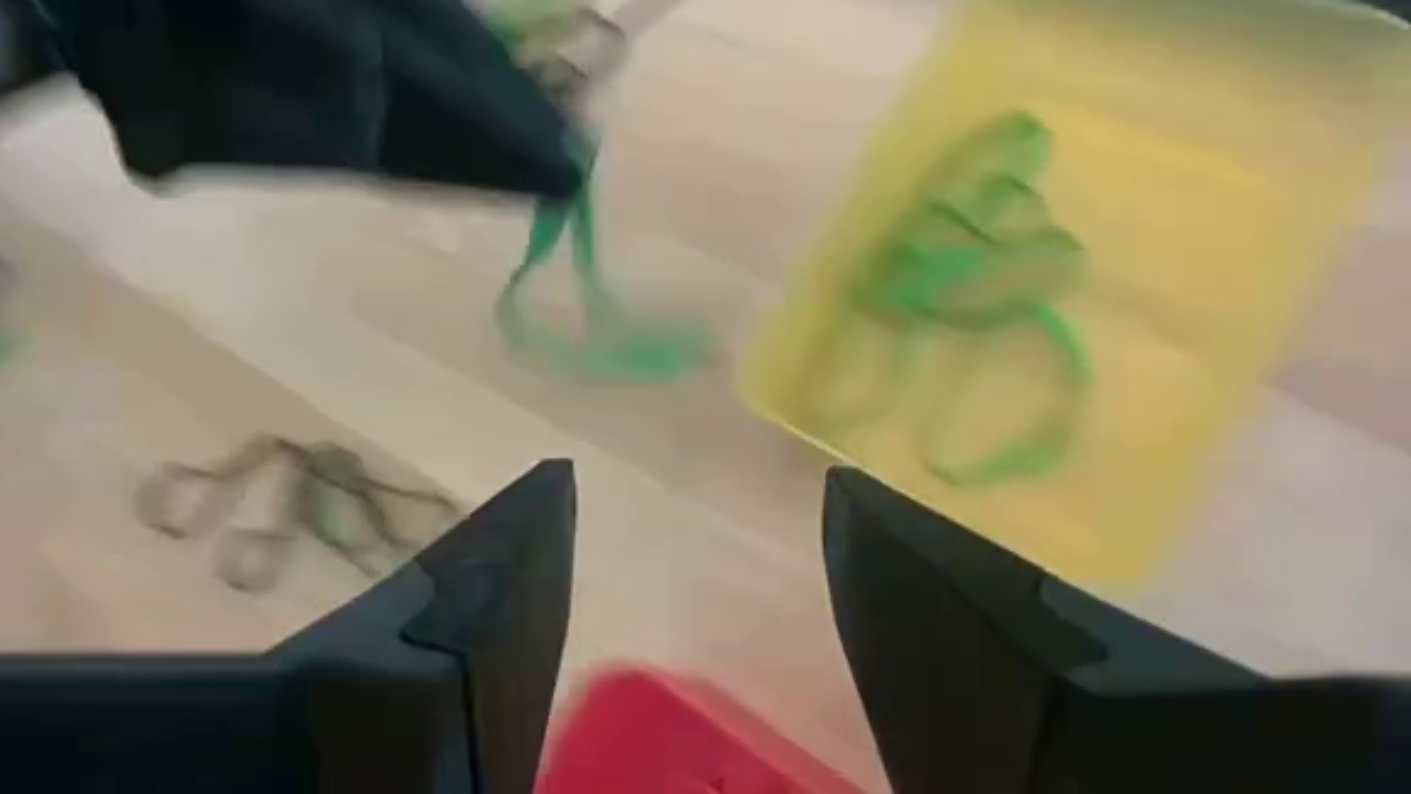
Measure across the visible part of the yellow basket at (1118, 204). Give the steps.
True size ≈ 15.0 cm
Opposite edges: (892, 111), (1286, 335)
Size in the image = √((1286 - 892)² + (335 - 111)²) = 453 px
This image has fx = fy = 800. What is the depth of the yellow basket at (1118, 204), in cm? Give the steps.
Depth = focal length · true size / size in the image = 800 · 15.0 / 453 = 26.5 cm
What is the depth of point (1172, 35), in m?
0.265
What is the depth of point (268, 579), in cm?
36.1
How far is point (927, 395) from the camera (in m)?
0.292
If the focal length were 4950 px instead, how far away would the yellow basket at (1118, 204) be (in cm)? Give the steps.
Depth = focal length · true size / size in the image = 4950 · 15.0 / 453 = 163.9 cm
